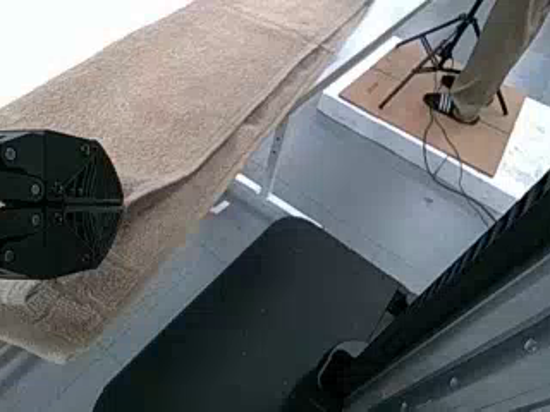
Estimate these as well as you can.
Determine whether point (549, 35) is positioned at a distance of less than 2m from the camera. Answer yes or no.
no

Not the pixel distance, the real one: how far is the towel @ (165, 95) from point (547, 246)? No need to be exact. Tell me briefly.
0.32m

Say which is nearer to the lens: the towel @ (165, 95) or the dark panel @ (253, 327). Tell me briefly.
Looks like the towel.

What is the direct line distance between the dark panel @ (253, 327) and point (511, 330)? No need to be exact. Tell me briefly.
Close to 0.46m.

Say which is nearer to the lens: point (186, 189) or point (495, 79). Answer in a sentence.
The nearer one is point (186, 189).

Which is farther out, point (308, 145) or point (353, 392)? Answer in a sentence.
Point (308, 145) is further away.

